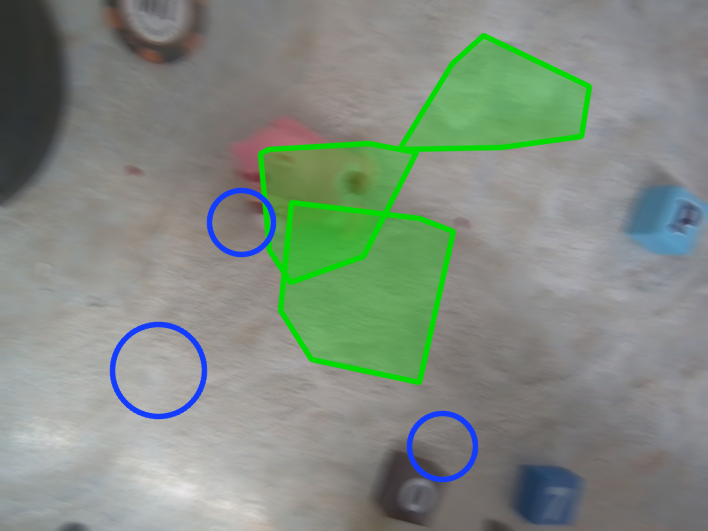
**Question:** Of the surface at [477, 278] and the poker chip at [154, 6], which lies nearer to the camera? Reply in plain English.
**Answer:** The poker chip at [154, 6] is closer.

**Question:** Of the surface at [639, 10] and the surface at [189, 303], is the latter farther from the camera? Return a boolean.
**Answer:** False

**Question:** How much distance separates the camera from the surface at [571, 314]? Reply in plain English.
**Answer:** Approximately 26.5 centimeters.

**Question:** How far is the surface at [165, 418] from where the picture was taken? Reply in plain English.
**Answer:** Depth: 17.7 centimeters.

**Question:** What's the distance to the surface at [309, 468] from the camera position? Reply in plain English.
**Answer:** Around 20.7 centimeters.

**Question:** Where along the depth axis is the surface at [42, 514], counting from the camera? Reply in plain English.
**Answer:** Roughly 15.8 centimeters.

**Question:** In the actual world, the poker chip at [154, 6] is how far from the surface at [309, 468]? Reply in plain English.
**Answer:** The distance is about 21.1 centimeters.

